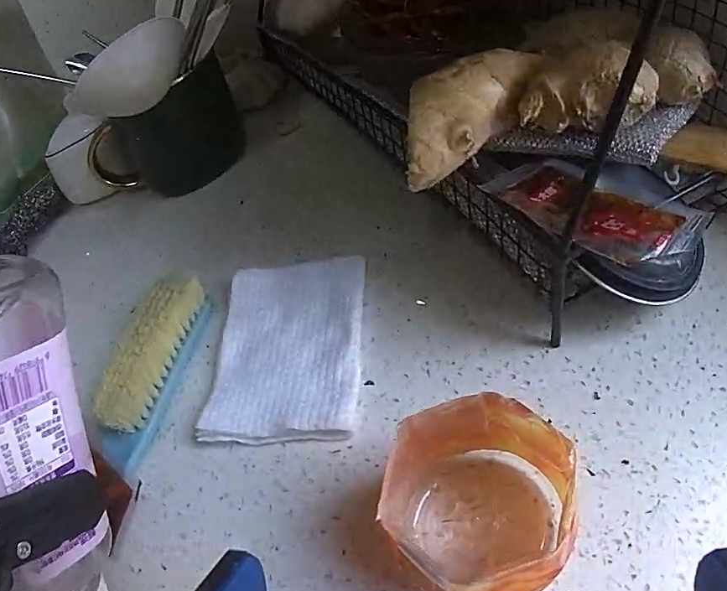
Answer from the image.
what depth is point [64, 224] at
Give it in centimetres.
41

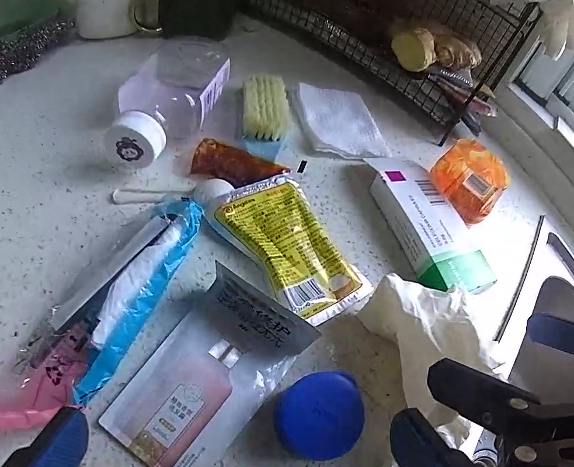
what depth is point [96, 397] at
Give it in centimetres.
15

